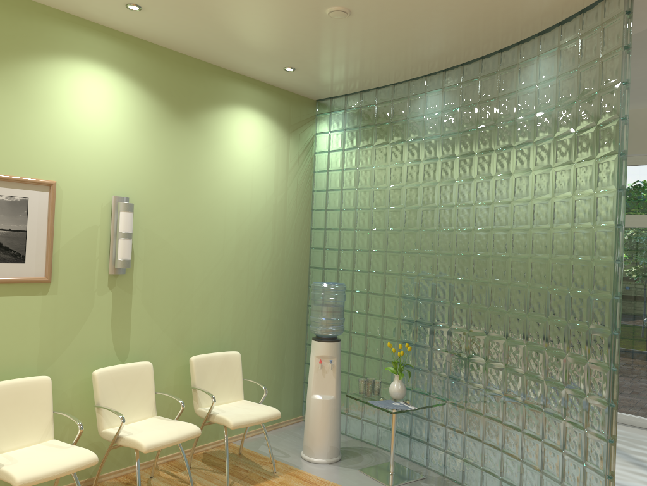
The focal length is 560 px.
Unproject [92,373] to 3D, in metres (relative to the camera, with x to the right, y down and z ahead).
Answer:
(-1.62, 0.91, 3.93)

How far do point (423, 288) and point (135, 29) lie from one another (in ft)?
10.1

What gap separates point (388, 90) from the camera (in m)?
5.23

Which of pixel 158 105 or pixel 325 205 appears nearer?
pixel 158 105

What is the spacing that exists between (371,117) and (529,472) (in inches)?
130

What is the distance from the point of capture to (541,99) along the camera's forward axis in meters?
3.83

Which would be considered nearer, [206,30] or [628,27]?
[628,27]

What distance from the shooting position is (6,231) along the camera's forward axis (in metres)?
3.62

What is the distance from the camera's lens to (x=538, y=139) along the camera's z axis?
3.84 metres

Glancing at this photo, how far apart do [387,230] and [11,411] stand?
3.26 metres

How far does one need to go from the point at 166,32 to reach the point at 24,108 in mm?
1152

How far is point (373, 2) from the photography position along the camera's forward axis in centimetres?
350

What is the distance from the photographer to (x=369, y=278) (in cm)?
531

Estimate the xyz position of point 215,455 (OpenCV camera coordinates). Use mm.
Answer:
(-919, 1809, 4782)

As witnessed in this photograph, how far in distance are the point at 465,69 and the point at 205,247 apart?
8.61ft

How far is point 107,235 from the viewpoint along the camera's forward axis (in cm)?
415

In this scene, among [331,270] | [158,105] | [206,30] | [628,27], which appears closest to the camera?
[628,27]

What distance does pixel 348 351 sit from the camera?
5.46 metres

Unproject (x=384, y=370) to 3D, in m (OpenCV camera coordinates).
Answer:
(0.56, 1.17, 5.13)

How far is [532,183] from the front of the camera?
152 inches

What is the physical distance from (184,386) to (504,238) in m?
2.85

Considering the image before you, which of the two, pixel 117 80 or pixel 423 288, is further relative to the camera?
pixel 423 288

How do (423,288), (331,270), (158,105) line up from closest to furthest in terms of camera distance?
(158,105), (423,288), (331,270)
